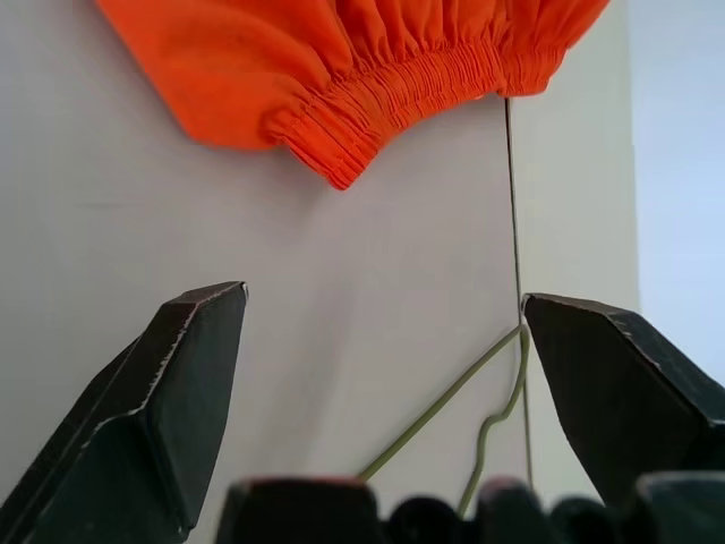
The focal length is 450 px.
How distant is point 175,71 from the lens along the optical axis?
0.386 ft

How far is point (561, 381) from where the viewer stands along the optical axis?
8.6 cm

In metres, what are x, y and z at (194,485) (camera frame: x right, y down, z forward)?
(-0.025, 0.033, 0.069)

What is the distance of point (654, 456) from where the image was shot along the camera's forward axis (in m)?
0.06

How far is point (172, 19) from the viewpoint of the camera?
0.377 feet

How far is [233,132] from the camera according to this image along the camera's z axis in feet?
0.43

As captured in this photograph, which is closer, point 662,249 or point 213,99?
point 213,99

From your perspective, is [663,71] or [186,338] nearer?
[186,338]

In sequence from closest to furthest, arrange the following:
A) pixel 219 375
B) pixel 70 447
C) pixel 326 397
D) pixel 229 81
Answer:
pixel 70 447, pixel 219 375, pixel 229 81, pixel 326 397

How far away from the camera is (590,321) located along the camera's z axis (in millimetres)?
77

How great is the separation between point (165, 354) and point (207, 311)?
14mm

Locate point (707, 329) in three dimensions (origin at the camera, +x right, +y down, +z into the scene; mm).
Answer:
(434, 72, 545)

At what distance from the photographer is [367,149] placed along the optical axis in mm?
147

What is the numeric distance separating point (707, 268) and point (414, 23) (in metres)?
0.56

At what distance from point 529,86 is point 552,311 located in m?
0.18

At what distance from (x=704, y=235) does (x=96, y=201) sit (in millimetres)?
652

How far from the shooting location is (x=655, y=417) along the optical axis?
0.06 m

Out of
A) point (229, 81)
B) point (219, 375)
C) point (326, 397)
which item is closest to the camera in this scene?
point (219, 375)

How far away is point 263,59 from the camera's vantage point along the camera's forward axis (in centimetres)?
12.9

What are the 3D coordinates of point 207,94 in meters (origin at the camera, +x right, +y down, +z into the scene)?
(-0.041, -0.049, 0.123)

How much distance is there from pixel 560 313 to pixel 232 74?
0.10 metres

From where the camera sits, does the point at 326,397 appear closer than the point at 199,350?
No
